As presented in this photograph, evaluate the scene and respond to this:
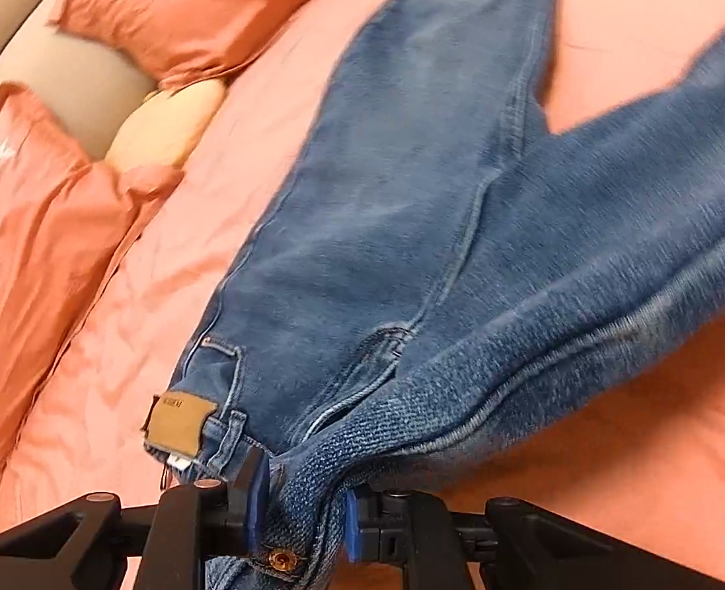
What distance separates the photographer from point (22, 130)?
0.690 meters

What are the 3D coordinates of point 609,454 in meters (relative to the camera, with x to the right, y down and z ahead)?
(0.119, 0.071, 0.204)

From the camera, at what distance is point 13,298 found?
0.649 meters

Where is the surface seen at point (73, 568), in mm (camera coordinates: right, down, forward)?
(-44, 42, 58)

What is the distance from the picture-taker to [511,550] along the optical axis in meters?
0.075

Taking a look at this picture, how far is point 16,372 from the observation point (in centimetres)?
66.8

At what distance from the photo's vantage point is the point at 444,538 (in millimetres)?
80

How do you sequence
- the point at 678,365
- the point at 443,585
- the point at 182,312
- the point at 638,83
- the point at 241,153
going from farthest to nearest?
the point at 241,153
the point at 182,312
the point at 638,83
the point at 678,365
the point at 443,585

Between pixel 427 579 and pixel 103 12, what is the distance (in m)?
1.014

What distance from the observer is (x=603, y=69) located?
1.074 feet

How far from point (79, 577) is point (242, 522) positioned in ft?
0.133

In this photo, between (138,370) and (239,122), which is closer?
(138,370)

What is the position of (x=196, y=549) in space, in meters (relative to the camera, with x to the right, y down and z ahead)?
(-0.027, 0.042, 0.071)

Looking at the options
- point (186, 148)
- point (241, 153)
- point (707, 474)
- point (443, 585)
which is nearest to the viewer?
point (443, 585)

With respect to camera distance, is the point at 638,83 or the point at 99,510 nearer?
the point at 99,510

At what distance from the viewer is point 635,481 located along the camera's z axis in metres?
0.191

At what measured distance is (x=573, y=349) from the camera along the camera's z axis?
0.443ft

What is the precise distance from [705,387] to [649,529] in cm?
7.1

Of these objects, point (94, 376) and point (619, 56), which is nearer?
point (619, 56)

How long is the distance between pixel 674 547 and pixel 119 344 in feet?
2.000

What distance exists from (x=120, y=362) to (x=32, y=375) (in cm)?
29.3

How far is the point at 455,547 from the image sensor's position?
0.076m

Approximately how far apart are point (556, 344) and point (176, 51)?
855mm
